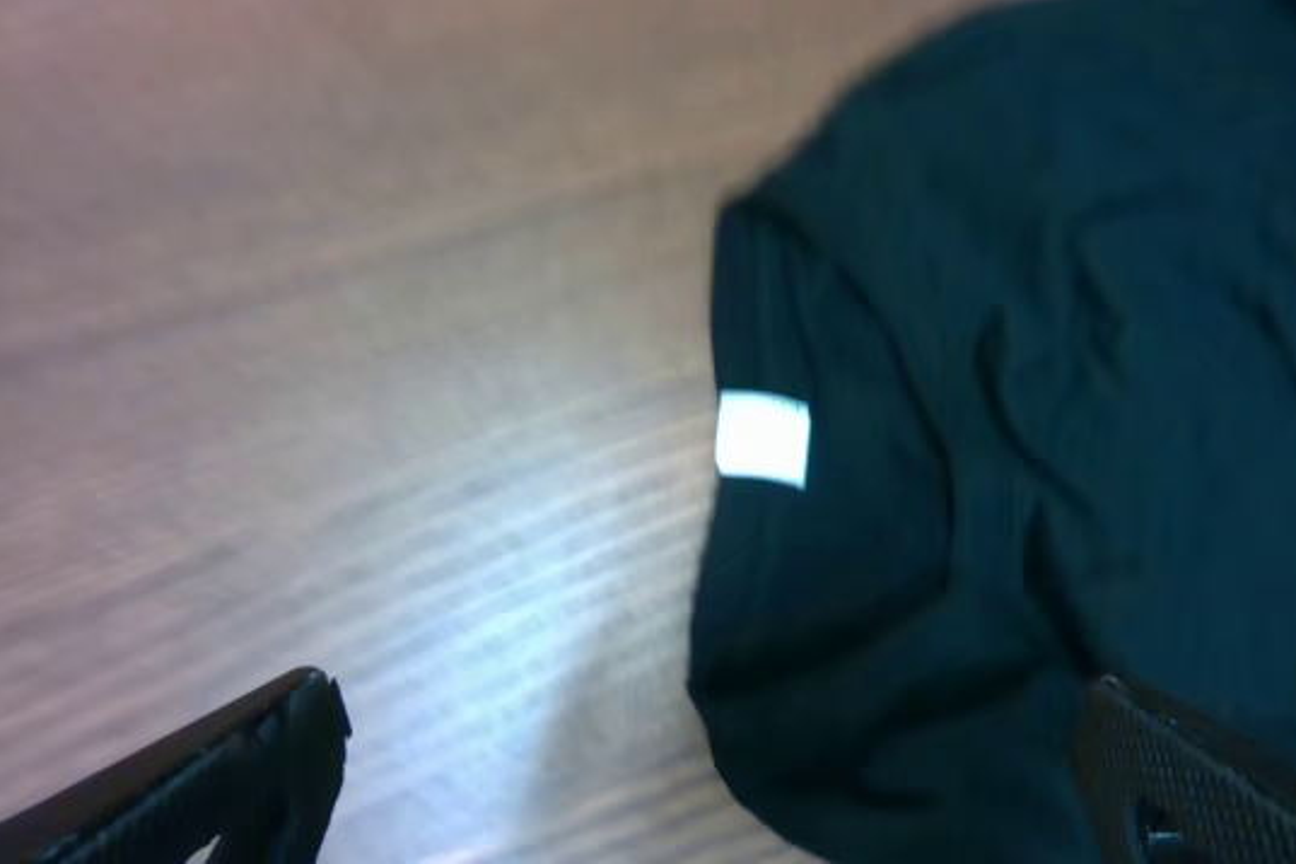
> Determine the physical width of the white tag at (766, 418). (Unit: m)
0.03 metres.
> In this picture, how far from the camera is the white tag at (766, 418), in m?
0.28 metres.
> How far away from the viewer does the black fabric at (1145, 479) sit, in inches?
11 inches.
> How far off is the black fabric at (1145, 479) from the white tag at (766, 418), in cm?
14 centimetres.
